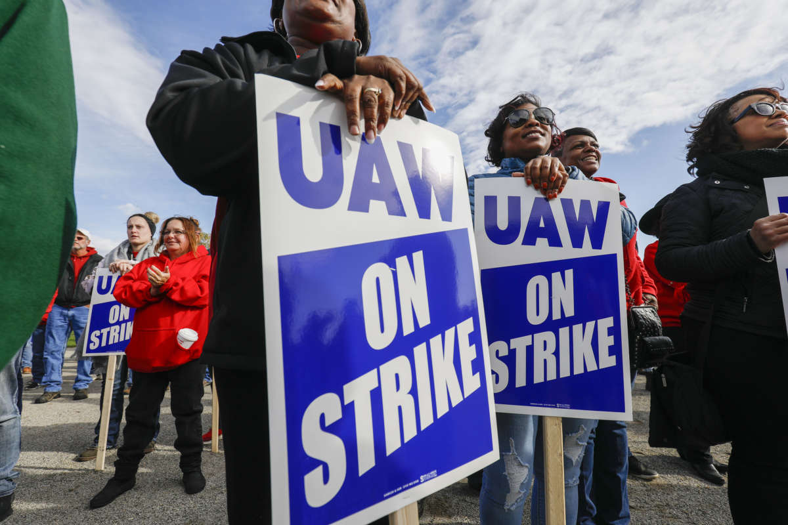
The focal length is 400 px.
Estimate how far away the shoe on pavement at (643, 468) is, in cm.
305.9
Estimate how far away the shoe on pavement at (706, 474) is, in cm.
301.8
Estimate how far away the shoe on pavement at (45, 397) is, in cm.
565.6
